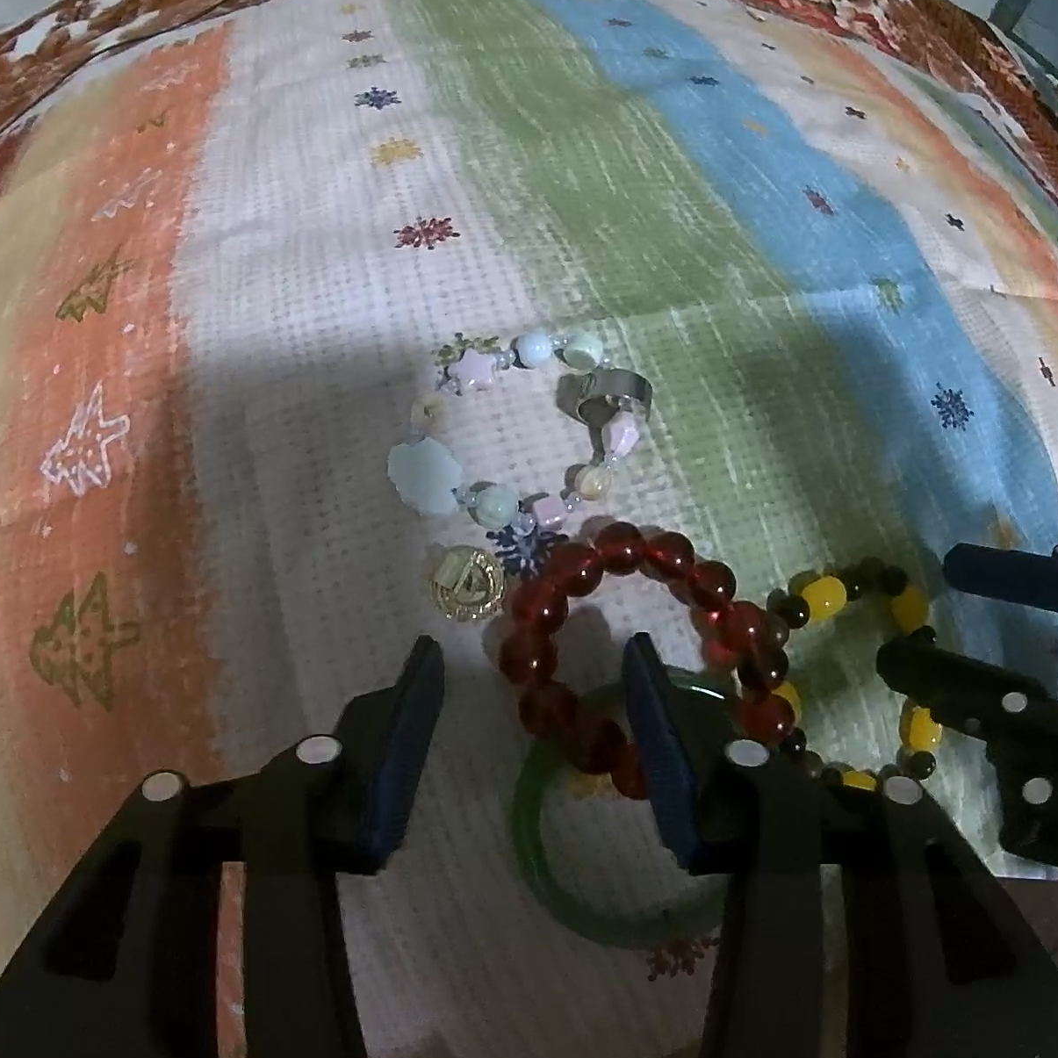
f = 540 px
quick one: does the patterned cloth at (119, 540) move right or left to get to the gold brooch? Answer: Right
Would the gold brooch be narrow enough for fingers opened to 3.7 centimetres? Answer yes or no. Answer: Yes
